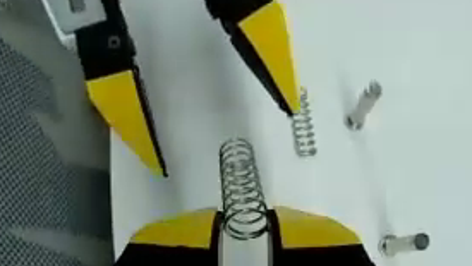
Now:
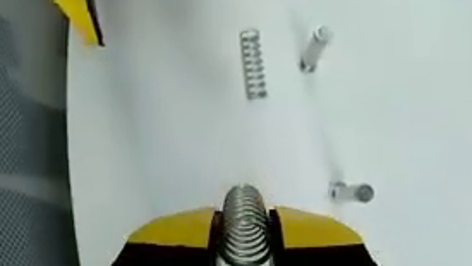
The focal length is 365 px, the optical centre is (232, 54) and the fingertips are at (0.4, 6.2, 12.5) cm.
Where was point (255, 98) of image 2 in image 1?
[305, 156]
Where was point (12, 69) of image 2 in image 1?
[54, 124]
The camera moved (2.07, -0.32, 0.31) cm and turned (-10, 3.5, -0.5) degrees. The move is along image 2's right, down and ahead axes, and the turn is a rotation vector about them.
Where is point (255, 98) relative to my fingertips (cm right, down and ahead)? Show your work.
In image 1: (305, 156)
Lens distortion: too large to triangulate
Depth by eye ≈ 27.2 cm
Right of the camera = (x - centre x) · depth / focal length = (255 - 232) · 27.2 / 365 = 1.7 cm
Down from the camera = (y - centre y) · depth / focal length = (98 - 54) · 27.2 / 365 = 3.3 cm
Offset = (right, down, depth) - fingertips = (1.7, 3.3, 27.2) - (0.4, 6.2, 12.5) = (1.3, -2.9, 14.7) cm
Would the fingertips close on that exact spot? no
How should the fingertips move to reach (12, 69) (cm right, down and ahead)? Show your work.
In image 1: (54, 124)
Lens distortion: too large to triangulate
Depth by eye ≈ 26.1 cm
Right of the camera ≈ -18.1 cm
Down from the camera ≈ 1.2 cm
Offset = (right, down, depth) - fingertips = (-18.1, 1.2, 26.1) - (0.4, 6.2, 12.5) = (-18.5, -5.0, 13.6) cm
Would the fingertips close on that exact spot? no
